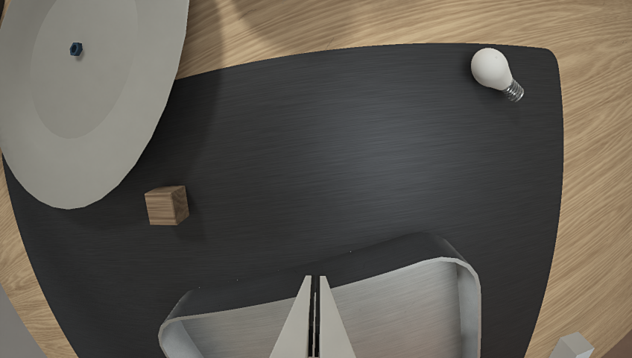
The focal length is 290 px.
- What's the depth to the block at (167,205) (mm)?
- The camera is 153 mm from the block at (167,205).
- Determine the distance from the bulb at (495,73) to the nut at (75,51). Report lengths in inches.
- 10.8 in or so.
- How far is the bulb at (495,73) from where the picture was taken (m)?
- It's roughly 0.132 m from the lens.
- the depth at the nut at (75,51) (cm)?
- Roughly 14.3 cm from the viewpoint.
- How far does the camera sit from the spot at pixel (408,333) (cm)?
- 18.9 cm from the camera.
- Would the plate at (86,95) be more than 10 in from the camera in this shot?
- No
